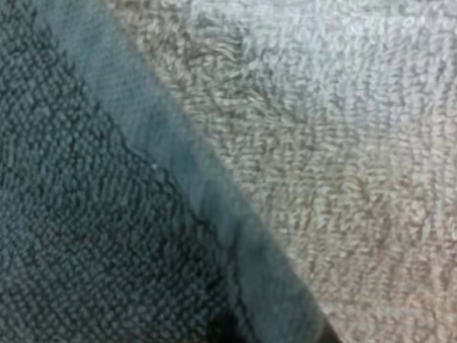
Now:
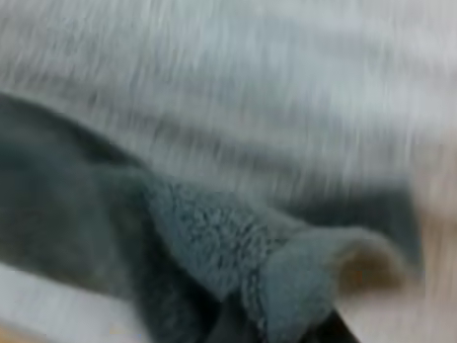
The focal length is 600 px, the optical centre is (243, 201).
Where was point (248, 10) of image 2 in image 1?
out of view
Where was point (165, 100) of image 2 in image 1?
out of view
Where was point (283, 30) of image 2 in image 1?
out of view
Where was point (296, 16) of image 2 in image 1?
out of view
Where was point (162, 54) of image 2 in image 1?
out of view
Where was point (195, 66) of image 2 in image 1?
out of view
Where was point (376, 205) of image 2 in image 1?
out of view
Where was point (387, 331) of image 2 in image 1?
out of view
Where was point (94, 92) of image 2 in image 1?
out of view
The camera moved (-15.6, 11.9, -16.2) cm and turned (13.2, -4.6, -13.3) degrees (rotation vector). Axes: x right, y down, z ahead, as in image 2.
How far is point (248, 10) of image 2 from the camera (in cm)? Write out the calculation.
In image 1: out of view, so can't triangulate
Depth ≈ 34.2 cm
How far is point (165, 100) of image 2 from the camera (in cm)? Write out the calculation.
In image 1: out of view, so can't triangulate
Depth ≈ 35.6 cm
